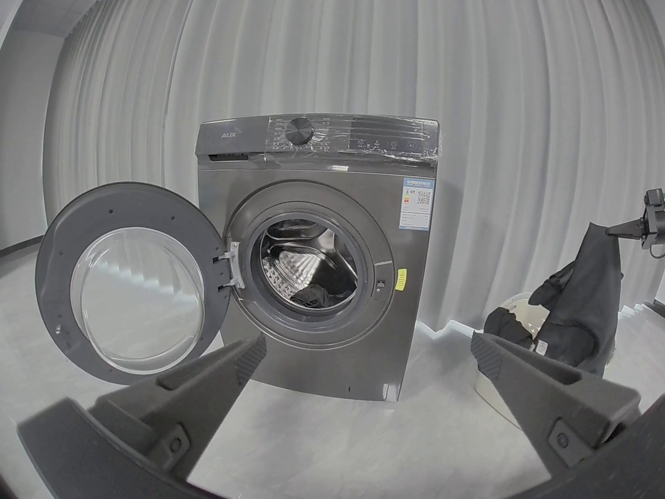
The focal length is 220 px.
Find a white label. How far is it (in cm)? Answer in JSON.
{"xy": [419, 192], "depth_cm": 45.4}
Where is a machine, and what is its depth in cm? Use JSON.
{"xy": [303, 248], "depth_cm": 80.8}
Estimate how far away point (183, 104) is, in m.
0.807
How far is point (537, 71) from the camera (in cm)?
67.2
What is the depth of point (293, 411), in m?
0.549
